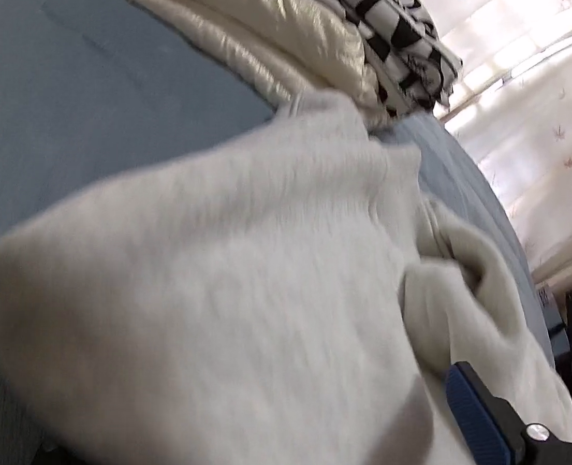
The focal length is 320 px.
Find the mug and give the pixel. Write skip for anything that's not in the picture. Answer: skip
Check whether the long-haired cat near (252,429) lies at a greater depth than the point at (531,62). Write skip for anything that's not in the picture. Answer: skip
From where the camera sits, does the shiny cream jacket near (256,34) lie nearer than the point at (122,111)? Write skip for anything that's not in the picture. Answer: nope
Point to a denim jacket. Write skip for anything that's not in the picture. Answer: skip
